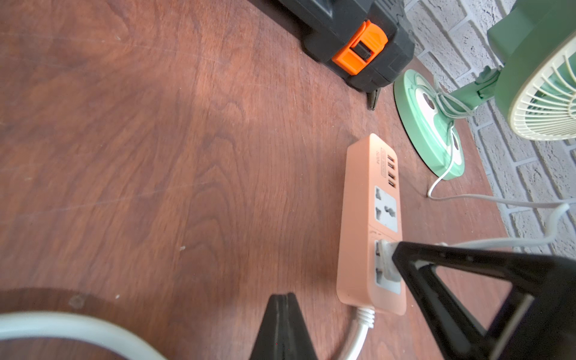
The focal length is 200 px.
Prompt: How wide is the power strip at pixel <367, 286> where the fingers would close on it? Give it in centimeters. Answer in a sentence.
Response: For the power strip at pixel <367, 286>, the width is 5.5 cm.

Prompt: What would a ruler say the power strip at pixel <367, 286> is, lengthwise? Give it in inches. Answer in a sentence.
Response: Taking its longest dimension, the power strip at pixel <367, 286> measures about 5.6 in.

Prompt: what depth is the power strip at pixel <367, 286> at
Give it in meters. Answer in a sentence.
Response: The range from the camera to the power strip at pixel <367, 286> is 0.144 m.

